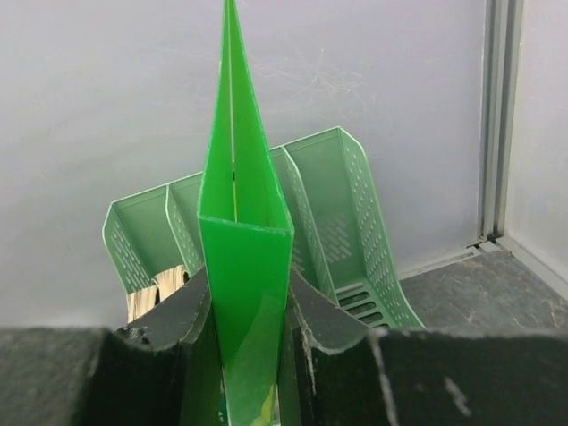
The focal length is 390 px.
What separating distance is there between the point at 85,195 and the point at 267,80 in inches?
12.29

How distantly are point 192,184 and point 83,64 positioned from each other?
20.1 centimetres

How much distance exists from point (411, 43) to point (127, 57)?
1.228 ft

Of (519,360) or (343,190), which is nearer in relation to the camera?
(519,360)

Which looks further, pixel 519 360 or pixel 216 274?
pixel 216 274

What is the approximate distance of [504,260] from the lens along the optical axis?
2.067 feet

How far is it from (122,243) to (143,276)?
6.3 cm

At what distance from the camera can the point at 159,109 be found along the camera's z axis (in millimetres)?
510

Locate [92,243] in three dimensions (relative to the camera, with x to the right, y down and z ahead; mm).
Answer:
(-305, 49, 591)

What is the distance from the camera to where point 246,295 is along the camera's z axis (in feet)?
0.30

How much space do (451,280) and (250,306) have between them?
59.5cm

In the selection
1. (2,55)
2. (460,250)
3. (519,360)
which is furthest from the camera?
(460,250)

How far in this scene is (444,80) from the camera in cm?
57.1

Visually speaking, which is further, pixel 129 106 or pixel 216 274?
pixel 129 106

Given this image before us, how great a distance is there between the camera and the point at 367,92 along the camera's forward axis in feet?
1.83

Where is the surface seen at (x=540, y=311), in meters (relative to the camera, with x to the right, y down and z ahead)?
(0.342, 0.132, 0.541)

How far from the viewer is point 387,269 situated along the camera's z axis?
1.702ft

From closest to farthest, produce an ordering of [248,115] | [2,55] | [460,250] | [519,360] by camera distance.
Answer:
[519,360] → [248,115] → [2,55] → [460,250]

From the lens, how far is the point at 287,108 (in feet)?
1.79

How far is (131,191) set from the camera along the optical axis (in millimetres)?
559

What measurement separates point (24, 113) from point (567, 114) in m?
0.68

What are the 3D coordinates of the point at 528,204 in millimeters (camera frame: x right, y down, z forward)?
(373, -13, 622)

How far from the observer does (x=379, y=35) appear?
52.0cm
